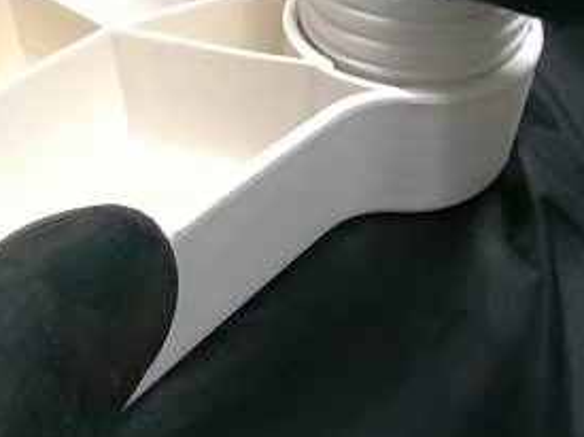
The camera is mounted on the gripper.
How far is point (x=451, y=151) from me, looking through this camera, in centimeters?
Roughly 18.0 cm from the viewpoint.
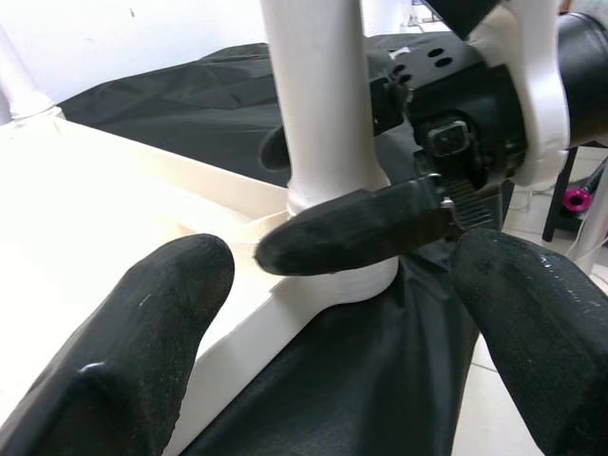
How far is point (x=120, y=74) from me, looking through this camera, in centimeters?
Roughly 62.0 cm from the viewpoint.
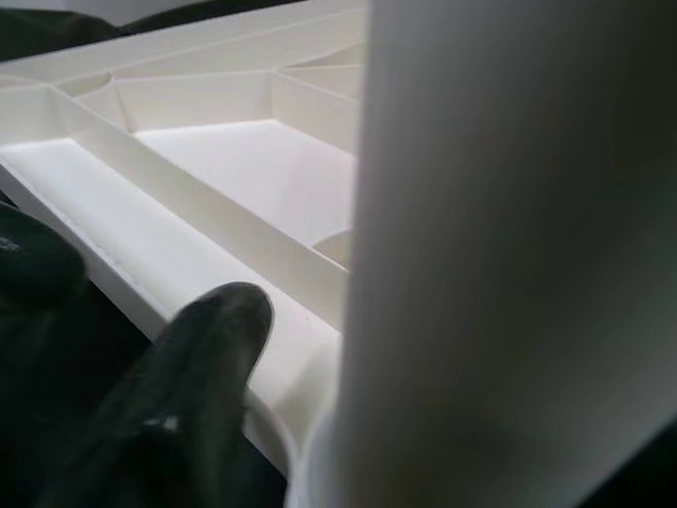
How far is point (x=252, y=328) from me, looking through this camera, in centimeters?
Roughly 8.0 cm from the viewpoint.
